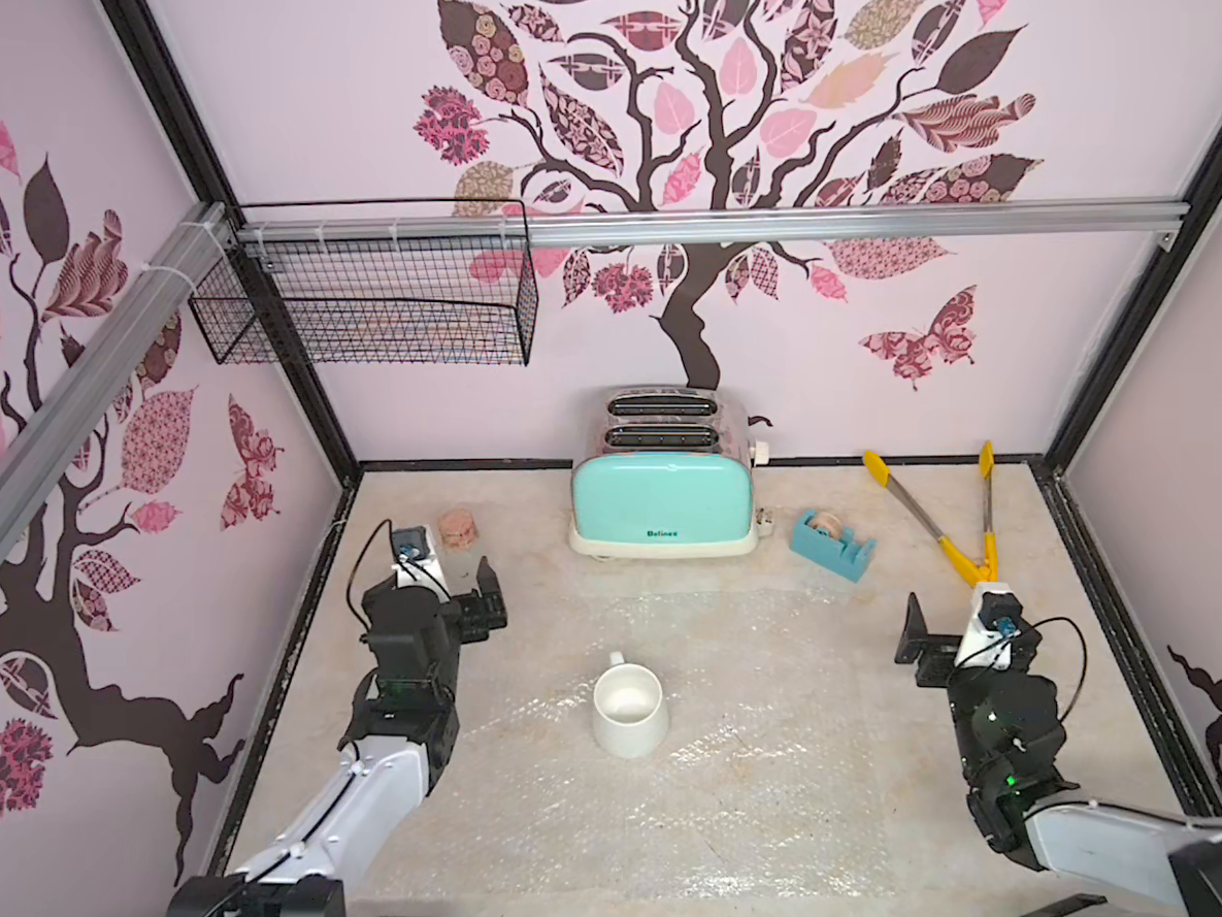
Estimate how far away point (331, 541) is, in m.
1.206
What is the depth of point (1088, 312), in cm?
109.7
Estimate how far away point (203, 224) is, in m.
0.853
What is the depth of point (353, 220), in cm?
92.1
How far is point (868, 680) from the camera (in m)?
0.989
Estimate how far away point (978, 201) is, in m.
0.953
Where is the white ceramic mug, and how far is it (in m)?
(629, 717), 0.849 m
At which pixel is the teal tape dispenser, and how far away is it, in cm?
(822, 539), 107.2 cm
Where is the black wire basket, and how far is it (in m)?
(347, 270), 0.938 m
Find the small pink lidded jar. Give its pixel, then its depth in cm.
(459, 531), 100.2 cm
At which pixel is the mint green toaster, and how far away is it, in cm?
(667, 470), 98.3 cm
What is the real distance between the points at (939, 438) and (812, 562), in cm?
34.0
